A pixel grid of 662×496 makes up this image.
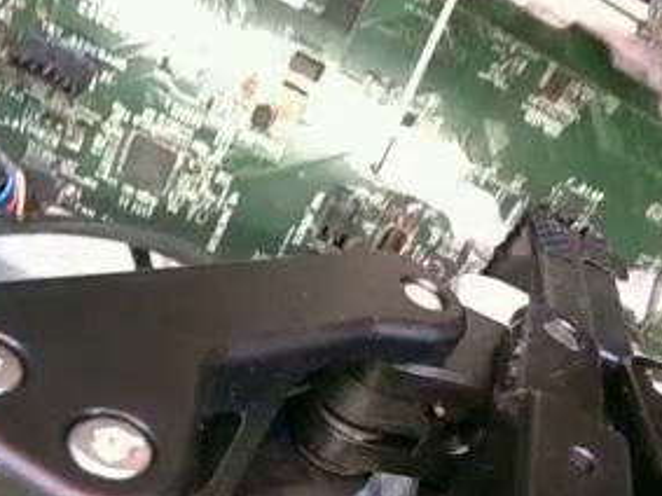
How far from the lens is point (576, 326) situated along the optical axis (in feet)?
0.440

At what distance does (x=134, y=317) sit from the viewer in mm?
88

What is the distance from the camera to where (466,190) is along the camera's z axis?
221 millimetres

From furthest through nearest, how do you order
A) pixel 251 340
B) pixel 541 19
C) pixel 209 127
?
pixel 209 127, pixel 541 19, pixel 251 340

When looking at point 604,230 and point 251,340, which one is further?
point 604,230

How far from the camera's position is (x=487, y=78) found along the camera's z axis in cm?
20.9

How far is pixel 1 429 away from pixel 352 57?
15.6cm

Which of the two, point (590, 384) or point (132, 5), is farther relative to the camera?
point (132, 5)

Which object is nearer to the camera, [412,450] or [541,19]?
[412,450]

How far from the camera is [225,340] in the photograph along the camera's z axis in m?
0.090

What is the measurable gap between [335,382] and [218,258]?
135 mm

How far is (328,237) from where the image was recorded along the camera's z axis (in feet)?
0.764

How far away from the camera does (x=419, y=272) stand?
12.2 centimetres

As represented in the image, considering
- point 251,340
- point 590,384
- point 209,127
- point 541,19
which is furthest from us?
point 209,127

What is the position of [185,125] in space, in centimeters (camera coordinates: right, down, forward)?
(-3.2, -2.8, 22.6)

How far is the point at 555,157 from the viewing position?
0.703 ft

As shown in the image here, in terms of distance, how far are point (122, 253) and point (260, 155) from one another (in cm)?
5.5

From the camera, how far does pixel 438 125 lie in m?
0.215

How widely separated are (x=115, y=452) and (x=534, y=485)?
0.117 ft

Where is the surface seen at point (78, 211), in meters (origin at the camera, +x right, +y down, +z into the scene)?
(-0.060, -0.008, 0.239)

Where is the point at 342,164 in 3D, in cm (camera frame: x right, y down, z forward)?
(0.3, -1.9, 22.4)

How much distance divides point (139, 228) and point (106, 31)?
4.5 centimetres
